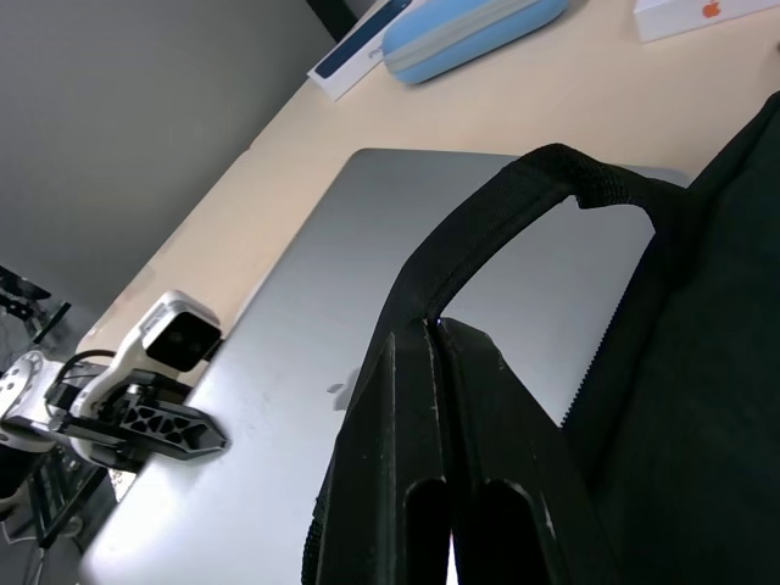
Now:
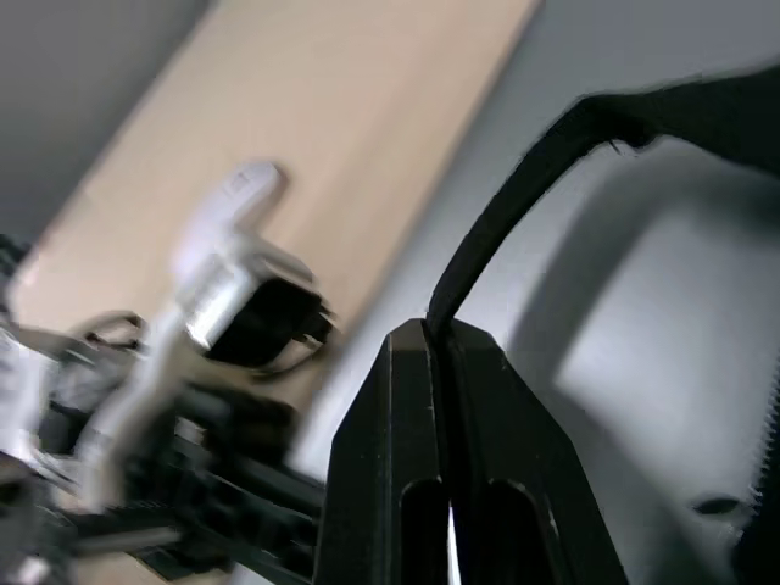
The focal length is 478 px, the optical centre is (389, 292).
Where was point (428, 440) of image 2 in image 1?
on the gripper
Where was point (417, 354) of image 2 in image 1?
on the gripper
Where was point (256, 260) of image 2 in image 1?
moved
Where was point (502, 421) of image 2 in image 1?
on the gripper
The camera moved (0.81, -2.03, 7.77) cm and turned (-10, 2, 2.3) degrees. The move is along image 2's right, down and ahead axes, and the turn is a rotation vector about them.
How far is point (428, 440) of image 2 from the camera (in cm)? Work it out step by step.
In image 1: it moves with the camera, so can't triangulate
Depth by eye ~ 6.2 cm
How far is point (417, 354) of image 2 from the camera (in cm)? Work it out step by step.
In image 1: it moves with the camera, so can't triangulate
Depth by eye ~ 7.9 cm
